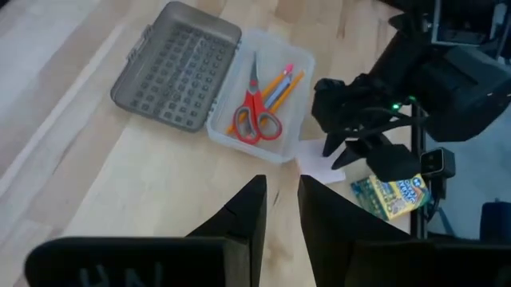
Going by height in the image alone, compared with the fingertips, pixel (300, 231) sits lower.
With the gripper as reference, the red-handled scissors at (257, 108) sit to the left.
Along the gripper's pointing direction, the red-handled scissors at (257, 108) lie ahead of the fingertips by 328mm.
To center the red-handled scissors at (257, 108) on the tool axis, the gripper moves 12mm left and 32mm down.
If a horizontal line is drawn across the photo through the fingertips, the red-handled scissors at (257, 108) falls above it.
